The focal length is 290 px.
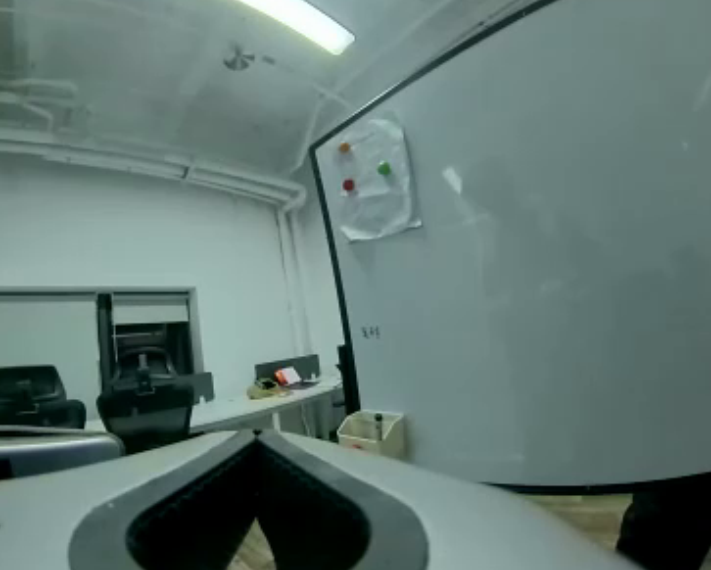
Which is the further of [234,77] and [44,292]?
[234,77]

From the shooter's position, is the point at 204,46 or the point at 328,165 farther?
the point at 204,46

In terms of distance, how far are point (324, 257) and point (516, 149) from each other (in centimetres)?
289.3

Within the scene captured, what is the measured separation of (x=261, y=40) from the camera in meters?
1.97

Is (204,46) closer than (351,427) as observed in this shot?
No

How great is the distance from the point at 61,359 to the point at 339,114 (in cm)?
354.2

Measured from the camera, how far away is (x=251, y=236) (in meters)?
3.19

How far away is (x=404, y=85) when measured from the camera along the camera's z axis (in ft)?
2.16

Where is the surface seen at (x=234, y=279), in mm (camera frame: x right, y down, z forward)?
(-1242, -67, 2872)

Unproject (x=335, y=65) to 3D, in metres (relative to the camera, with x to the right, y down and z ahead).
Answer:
(-0.066, -2.128, 2.552)

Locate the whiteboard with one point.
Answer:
[612, 271]

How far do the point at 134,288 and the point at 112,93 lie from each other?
1791 mm

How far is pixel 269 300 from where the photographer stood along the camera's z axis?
3151 millimetres

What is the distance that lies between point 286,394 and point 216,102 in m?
2.83

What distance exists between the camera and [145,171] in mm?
2110

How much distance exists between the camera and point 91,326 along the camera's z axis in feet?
5.66

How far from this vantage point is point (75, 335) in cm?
160.2

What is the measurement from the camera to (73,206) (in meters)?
1.72
